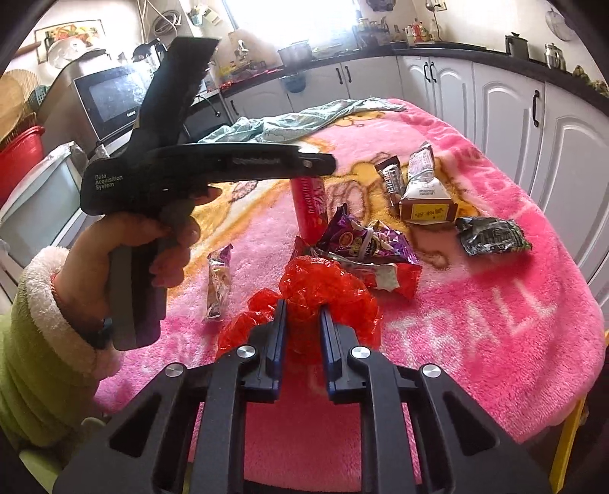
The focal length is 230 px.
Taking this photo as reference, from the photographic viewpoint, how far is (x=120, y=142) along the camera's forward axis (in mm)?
505

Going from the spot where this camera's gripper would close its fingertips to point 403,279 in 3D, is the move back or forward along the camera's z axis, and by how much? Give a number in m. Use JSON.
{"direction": "forward", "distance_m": 0.038}

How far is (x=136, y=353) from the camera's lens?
195mm

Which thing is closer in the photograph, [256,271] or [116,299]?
[116,299]

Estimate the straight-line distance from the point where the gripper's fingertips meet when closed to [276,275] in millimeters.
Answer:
97

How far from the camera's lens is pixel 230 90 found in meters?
1.30

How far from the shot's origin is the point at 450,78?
2.388ft

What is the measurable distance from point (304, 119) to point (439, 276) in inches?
19.94

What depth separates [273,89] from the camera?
1.31 metres

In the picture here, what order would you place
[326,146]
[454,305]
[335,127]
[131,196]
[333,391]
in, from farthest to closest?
[335,127] > [326,146] > [454,305] > [131,196] > [333,391]

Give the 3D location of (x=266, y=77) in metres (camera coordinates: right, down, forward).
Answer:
(-0.246, -1.179, 1.260)

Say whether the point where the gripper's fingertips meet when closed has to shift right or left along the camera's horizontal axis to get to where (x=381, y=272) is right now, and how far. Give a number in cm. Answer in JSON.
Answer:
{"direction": "right", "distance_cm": 6.0}

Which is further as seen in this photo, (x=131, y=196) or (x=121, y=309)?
(x=121, y=309)

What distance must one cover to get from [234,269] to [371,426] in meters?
0.22

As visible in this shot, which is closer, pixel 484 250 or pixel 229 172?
pixel 229 172

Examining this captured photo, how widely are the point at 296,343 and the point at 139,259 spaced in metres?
0.11

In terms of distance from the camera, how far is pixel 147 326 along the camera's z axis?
13.0 cm

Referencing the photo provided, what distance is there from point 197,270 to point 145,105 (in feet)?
0.69

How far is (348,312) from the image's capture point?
12.1 cm

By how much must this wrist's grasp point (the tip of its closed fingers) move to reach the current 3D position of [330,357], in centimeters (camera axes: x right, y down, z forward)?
(0.9, 0.3, -5.0)

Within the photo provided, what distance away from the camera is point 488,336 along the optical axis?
12.0cm

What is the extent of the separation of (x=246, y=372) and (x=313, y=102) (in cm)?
168.8

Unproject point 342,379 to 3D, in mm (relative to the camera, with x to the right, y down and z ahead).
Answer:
(14, 44, 69)

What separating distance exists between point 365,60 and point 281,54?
23.11 inches

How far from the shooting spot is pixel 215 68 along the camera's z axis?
144.3 centimetres

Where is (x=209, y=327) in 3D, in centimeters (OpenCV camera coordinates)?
(-8.8, 7.3, 19.9)

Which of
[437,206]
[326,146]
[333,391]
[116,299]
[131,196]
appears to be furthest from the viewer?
[326,146]
